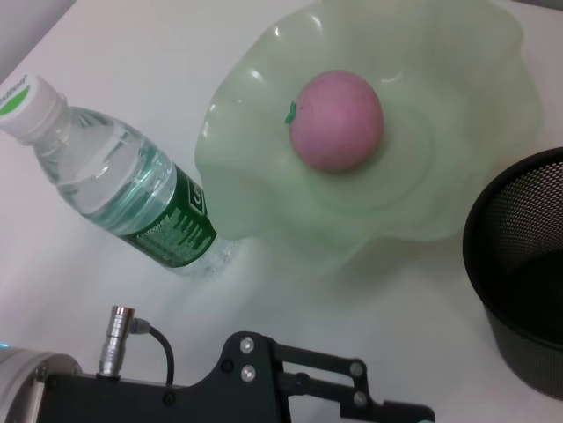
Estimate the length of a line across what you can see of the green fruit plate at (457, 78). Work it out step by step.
True size ~ 20.9 cm
Opposite edges: (197, 169), (530, 78)
Apparent size = sqrt((530 - 197)**2 + (169 - 78)**2) = 345 px
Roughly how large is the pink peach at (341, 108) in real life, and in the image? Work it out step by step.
True size ~ 6.5 cm
Opposite edges: (324, 170), (351, 73)
Apparent size = sqrt((351 - 324)**2 + (170 - 73)**2) = 101 px
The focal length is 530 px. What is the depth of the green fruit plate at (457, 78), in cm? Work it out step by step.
Distance = focal length * true size / apparent size = 530 * 20.9 / 345 = 32.1 cm
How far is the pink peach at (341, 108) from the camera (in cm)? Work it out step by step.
Distance = focal length * true size / apparent size = 530 * 6.5 / 101 = 34.1 cm
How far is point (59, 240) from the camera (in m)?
0.473
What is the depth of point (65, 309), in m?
0.430
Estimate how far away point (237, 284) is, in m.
0.372
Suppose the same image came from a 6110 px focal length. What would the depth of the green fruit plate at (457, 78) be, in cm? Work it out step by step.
Distance = focal length * true size / apparent size = 6110 * 20.9 / 345 = 370.1 cm
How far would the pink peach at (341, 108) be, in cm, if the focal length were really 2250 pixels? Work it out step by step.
Distance = focal length * true size / apparent size = 2250 * 6.5 / 101 = 144.8 cm
